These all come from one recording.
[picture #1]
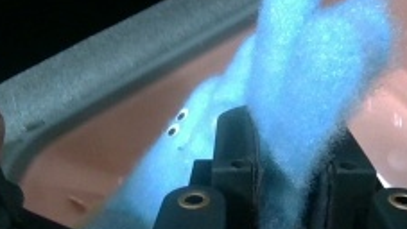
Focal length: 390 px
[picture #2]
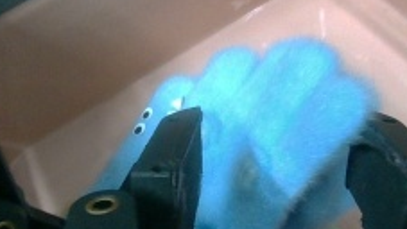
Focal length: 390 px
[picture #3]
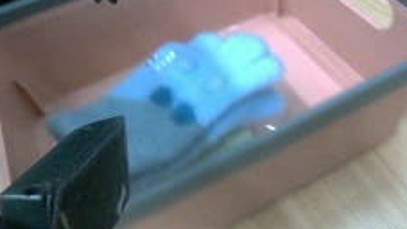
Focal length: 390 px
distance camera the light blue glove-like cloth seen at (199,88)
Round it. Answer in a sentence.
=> The camera sees the light blue glove-like cloth seen at (199,88) at a depth of 0.23 m.
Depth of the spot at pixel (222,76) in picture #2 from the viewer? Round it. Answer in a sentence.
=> The camera sees the spot at pixel (222,76) in picture #2 at a depth of 0.15 m.
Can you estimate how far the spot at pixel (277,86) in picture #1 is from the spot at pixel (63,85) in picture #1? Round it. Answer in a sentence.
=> The Euclidean distance from the spot at pixel (63,85) in picture #1 to the spot at pixel (277,86) in picture #1 measures 1.14 m.
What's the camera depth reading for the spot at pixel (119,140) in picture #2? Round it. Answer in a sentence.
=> The z-distance from the camera to the spot at pixel (119,140) in picture #2 is 0.22 m.
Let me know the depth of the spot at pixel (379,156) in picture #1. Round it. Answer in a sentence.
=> Along the camera's viewing axis, the spot at pixel (379,156) in picture #1 is 0.24 m out.
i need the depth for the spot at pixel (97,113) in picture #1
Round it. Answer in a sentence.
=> The spot at pixel (97,113) in picture #1 has a depth from the camera of 0.23 m.
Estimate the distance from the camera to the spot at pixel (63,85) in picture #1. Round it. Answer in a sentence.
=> The spot at pixel (63,85) in picture #1 has a depth from the camera of 1.15 m.
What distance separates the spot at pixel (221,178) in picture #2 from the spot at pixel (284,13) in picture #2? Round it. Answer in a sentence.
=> The distance of the spot at pixel (221,178) in picture #2 from the spot at pixel (284,13) in picture #2 is about 0.15 m.
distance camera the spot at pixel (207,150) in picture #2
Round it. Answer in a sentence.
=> In camera coordinates, the spot at pixel (207,150) in picture #2 has a depth of 0.13 m.
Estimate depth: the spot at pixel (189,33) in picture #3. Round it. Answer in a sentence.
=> The spot at pixel (189,33) in picture #3 lies at roughly 0.35 m from the camera.
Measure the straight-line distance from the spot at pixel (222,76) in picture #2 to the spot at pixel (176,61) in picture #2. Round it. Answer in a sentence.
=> The distance of the spot at pixel (222,76) in picture #2 from the spot at pixel (176,61) in picture #2 is about 0.10 m.
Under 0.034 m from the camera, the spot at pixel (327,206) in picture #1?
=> no
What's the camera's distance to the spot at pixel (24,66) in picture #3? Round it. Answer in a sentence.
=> In camera coordinates, the spot at pixel (24,66) in picture #3 has a depth of 0.31 m.
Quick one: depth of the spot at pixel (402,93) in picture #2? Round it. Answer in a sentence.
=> The distance from the camera to the spot at pixel (402,93) in picture #2 comes out to 0.19 m.
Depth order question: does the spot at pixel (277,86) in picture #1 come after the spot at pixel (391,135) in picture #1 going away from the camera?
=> no
